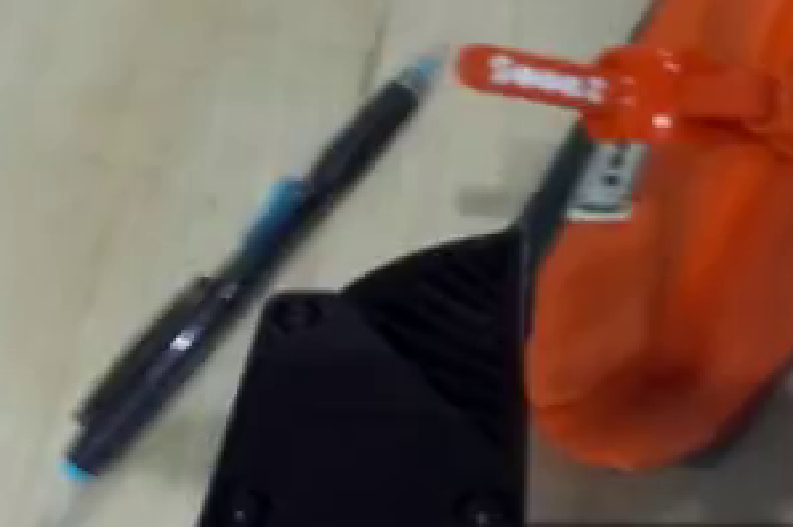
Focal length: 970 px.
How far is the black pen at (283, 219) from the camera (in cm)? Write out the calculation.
Physical size: about 14.3 cm
Endpoints: (63, 471), (426, 57)
Apparent size = sqrt((426 - 63)^2 + (471 - 57)^2) = 551 px
Depth = focal length * physical size / apparent size = 970 * 14.3 / 551 = 25.2 cm
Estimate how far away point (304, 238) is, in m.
0.265
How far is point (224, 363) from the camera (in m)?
0.254
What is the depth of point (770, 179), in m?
0.176
